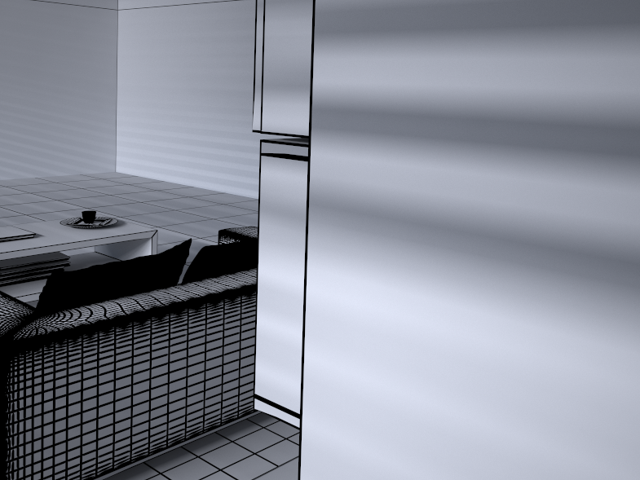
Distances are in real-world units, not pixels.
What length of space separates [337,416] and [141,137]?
30.2ft

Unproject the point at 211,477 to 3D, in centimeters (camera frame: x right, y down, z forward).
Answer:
(-35, 76, 247)

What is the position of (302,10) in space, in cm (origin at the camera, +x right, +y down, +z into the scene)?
(-2, -32, 97)

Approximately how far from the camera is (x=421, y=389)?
0.68 metres

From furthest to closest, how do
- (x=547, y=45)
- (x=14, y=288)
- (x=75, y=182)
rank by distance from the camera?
(x=75, y=182)
(x=14, y=288)
(x=547, y=45)

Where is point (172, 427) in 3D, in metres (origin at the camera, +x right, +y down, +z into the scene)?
(-0.48, 0.60, 2.49)

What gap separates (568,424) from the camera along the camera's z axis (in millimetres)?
581

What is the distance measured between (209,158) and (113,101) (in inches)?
85.0

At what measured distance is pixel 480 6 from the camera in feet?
1.89

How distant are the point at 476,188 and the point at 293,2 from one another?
500mm

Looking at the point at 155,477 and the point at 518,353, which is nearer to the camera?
the point at 518,353

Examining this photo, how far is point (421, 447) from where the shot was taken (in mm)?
687

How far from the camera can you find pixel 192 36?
853 cm

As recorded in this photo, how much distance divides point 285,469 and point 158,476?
41cm

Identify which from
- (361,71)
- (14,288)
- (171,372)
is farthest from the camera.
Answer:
(14,288)

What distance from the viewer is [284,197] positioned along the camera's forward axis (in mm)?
1040

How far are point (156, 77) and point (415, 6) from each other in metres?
8.99

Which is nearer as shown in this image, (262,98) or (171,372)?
(262,98)

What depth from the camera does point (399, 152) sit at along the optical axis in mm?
657

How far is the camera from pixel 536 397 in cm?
60

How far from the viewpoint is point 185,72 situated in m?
8.71

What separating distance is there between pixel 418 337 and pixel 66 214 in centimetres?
666

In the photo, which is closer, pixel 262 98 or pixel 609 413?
pixel 609 413
